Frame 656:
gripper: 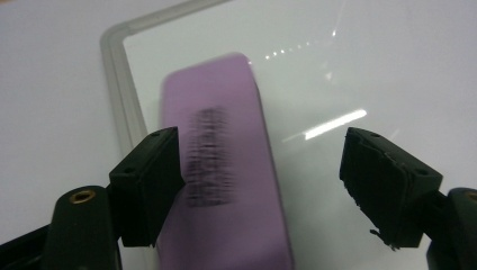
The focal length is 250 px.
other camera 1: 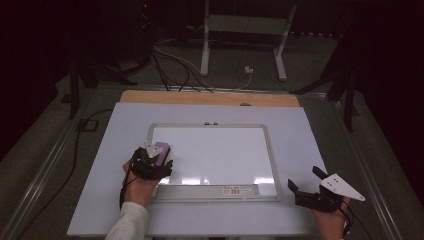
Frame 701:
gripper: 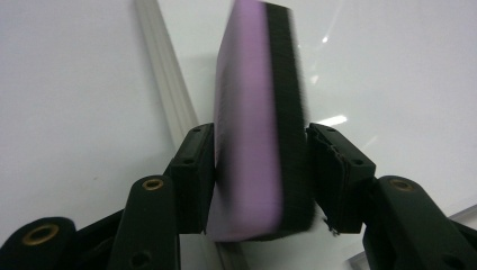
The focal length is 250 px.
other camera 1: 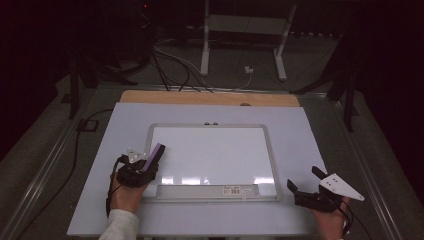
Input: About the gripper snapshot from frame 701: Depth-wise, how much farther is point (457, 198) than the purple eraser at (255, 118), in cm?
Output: 5.0 centimeters.
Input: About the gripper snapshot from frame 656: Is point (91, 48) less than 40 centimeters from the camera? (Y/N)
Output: Y.
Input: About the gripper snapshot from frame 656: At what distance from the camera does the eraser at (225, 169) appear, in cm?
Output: 11.4 centimeters.
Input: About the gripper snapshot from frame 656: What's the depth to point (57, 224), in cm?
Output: 5.5 centimeters.
